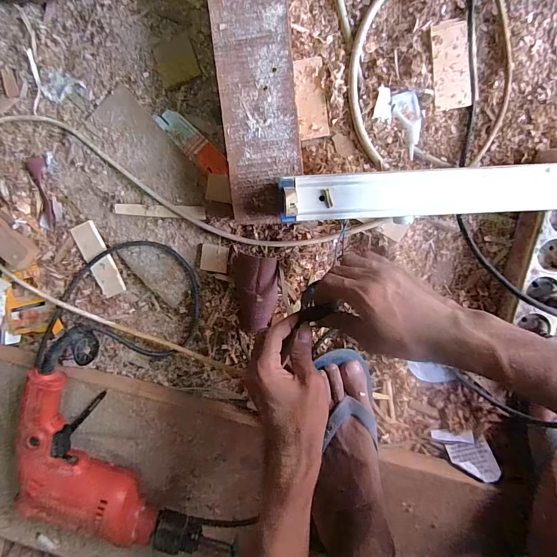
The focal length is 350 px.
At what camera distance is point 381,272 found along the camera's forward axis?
315mm

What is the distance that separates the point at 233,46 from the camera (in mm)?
342

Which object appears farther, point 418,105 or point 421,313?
point 418,105

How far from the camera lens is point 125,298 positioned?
0.49 metres

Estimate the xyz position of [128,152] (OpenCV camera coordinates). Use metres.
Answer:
(-0.201, -0.170, 0.443)

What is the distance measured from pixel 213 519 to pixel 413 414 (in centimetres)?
30.3

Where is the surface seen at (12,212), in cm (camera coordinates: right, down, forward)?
(-37.3, -9.4, 46.6)

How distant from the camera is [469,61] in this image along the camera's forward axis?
1.300ft

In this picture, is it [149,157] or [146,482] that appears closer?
[149,157]

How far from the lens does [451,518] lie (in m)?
0.47

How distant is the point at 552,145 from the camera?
41.0 centimetres

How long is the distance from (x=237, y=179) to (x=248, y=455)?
0.36 m

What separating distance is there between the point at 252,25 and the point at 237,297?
0.31m

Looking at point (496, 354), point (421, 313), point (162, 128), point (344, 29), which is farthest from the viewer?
point (162, 128)

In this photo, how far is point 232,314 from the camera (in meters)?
0.47

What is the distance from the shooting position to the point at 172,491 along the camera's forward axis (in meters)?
0.51

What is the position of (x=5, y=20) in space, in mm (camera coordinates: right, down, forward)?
(-371, -351, 426)

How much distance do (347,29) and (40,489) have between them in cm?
67.3

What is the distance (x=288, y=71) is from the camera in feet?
1.14

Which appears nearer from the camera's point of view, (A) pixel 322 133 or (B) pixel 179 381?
(A) pixel 322 133

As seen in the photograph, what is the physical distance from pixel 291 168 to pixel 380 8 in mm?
230

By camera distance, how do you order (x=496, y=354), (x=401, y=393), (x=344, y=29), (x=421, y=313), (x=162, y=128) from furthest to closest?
1. (x=401, y=393)
2. (x=162, y=128)
3. (x=344, y=29)
4. (x=421, y=313)
5. (x=496, y=354)

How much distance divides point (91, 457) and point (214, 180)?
410 mm
